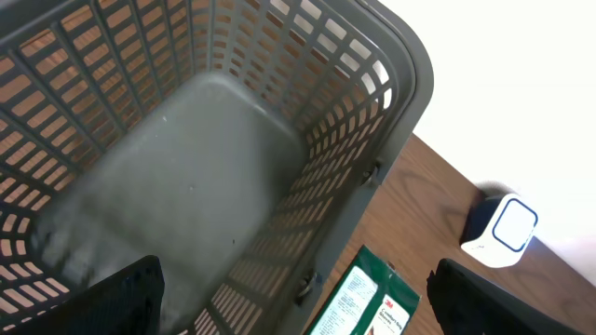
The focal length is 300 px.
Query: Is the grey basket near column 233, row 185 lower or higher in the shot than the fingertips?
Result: higher
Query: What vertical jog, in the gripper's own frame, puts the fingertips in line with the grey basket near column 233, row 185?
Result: down by 16.4 centimetres
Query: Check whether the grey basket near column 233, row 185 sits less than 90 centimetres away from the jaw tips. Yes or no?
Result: yes
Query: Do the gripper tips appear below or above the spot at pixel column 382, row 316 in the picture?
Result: above
